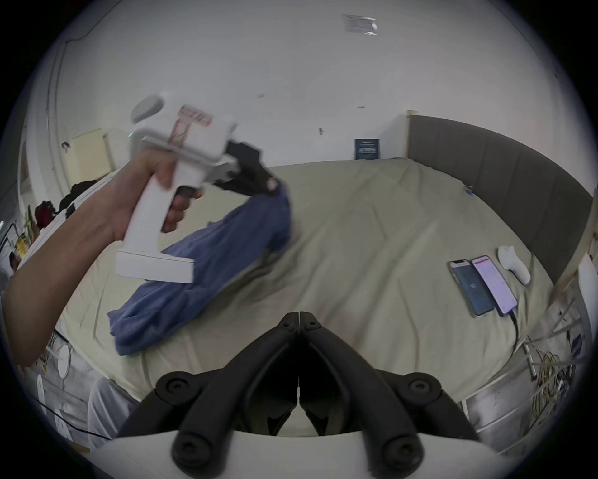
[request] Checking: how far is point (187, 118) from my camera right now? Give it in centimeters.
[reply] I'd say 13.1 cm.
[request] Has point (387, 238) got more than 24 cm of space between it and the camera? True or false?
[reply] True.
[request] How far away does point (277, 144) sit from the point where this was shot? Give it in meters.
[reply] 1.046 m, roughly.
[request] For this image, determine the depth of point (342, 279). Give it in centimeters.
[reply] It's roughly 32.7 cm from the lens.
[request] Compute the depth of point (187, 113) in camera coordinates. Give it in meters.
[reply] 0.130 m, roughly.
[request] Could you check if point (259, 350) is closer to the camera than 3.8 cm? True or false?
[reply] False.
